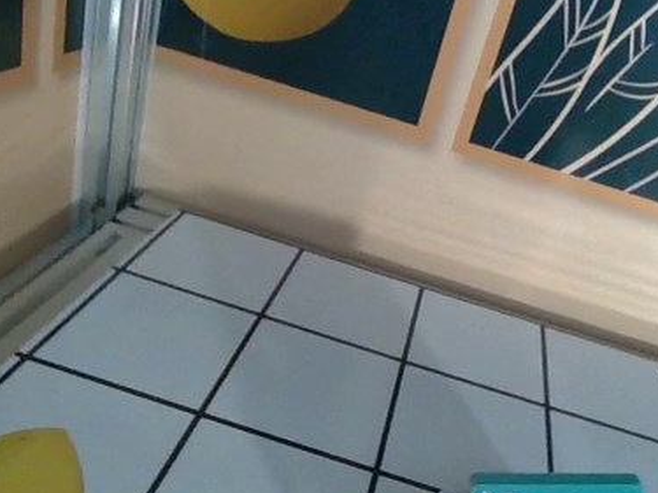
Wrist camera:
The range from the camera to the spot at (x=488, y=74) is fifty centimetres.
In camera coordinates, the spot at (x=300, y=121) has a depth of fifty-six centimetres.
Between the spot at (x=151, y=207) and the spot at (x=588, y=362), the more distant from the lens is the spot at (x=151, y=207).
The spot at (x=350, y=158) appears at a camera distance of fifty-six centimetres.
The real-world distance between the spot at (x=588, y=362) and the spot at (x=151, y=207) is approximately thirty-seven centimetres.
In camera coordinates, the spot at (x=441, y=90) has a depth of fifty-two centimetres.
